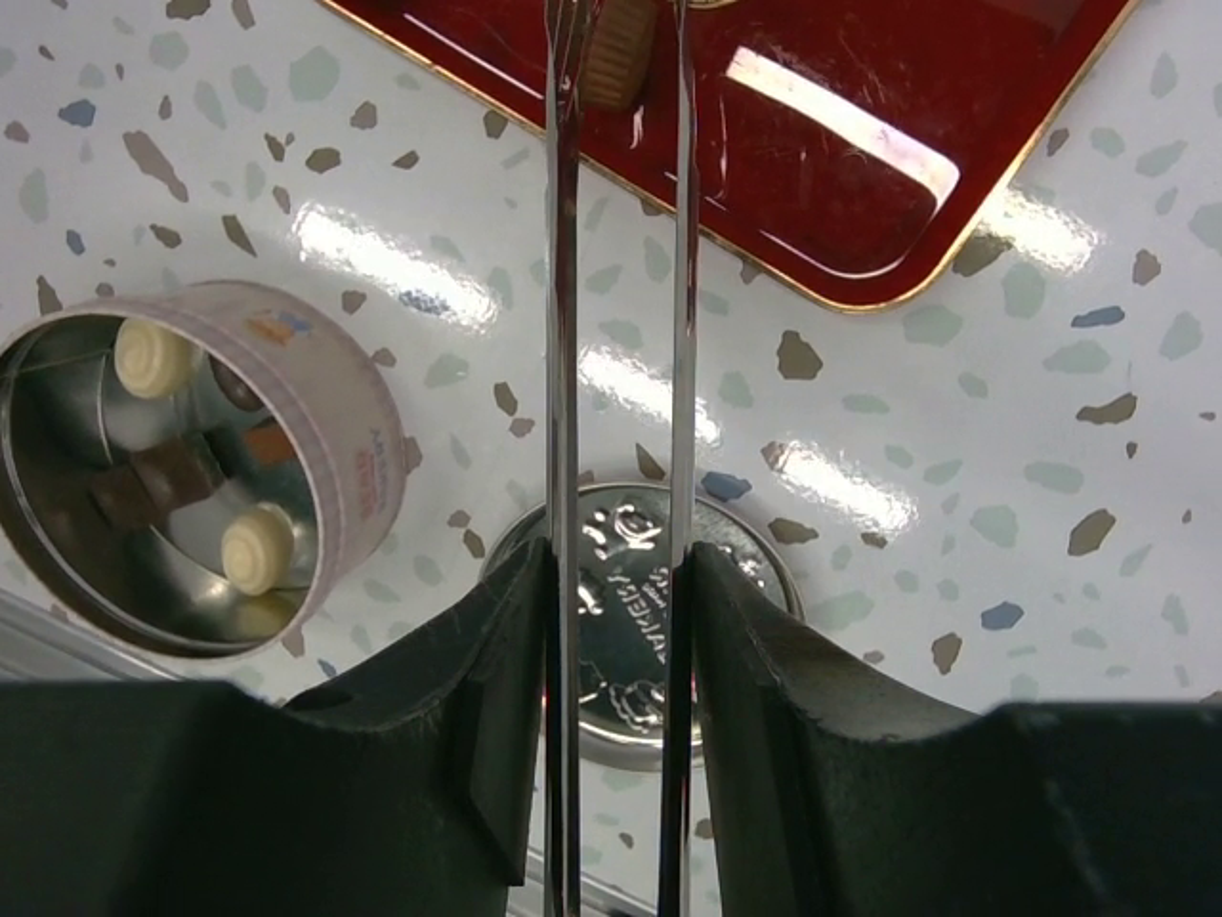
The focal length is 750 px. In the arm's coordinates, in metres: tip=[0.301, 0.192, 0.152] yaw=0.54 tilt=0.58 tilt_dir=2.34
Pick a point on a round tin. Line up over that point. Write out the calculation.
Round tin: pixel (149, 583)
Spot straight below the gripper: (680, 403)
Offset right in the picture ≈ -0.223 m
Offset up in the picture ≈ -0.080 m
Picture right, in the arm's axes = (cos(yaw), sin(yaw)) = (cos(0.54), sin(0.54)) = (0.858, 0.514)
Picture up, in the arm's axes = (-sin(yaw), cos(yaw)) = (-0.514, 0.858)
Move = offset right × picture right + offset up × picture up = -0.223 × (0.858, 0.514) + (-0.080) × (-0.514, 0.858) = (-0.150, -0.183) m
Target = tip + move = (0.301, 0.192) + (-0.150, -0.183) = (0.151, 0.009) m
Distance to move = √((-0.150)² + (-0.183)²) = 0.237 m
Lined up already (within 0.02 m)? 0.237 ≥ 0.02, so no
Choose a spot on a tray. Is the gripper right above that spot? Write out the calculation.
Tray: pixel (863, 123)
Spot straight below the gripper: (680, 403)
Offset right in the picture ≈ 0.058 m
Offset up in the picture ≈ 0.096 m
Picture right, in the arm's axes = (cos(yaw), sin(yaw)) = (cos(0.54), sin(0.54)) = (0.858, 0.514)
Picture up, in the arm's axes = (-sin(yaw), cos(yaw)) = (-0.514, 0.858)
Move = offset right × picture right + offset up × picture up = 0.058 × (0.858, 0.514) + 0.096 × (-0.514, 0.858) = (0.000, 0.112) m
Target = tip + move = (0.301, 0.192) + (0.000, 0.112) = (0.301, 0.304) m
Distance to move = √(0.000² + 0.112²) = 0.112 m
Lined up (within 0.02 m)? 0.112 ≥ 0.02, so no
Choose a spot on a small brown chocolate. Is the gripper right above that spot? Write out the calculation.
Small brown chocolate: pixel (270, 444)
Spot straight below the gripper: (680, 403)
Offset right in the picture ≈ -0.155 m
Offset up in the picture ≈ -0.015 m
Picture right, in the arm's axes = (cos(yaw), sin(yaw)) = (cos(0.54), sin(0.54)) = (0.858, 0.514)
Picture up, in the arm's axes = (-sin(yaw), cos(yaw)) = (-0.514, 0.858)
Move = offset right × picture right + offset up × picture up = -0.155 × (0.858, 0.514) + (-0.015) × (-0.514, 0.858) = (-0.125, -0.093) m
Target = tip + move = (0.301, 0.192) + (-0.125, -0.093) = (0.176, 0.099) m
Distance to move = √((-0.125)² + (-0.093)²) = 0.156 m
Lined up (within 0.02 m)? 0.156 ≥ 0.02, so no
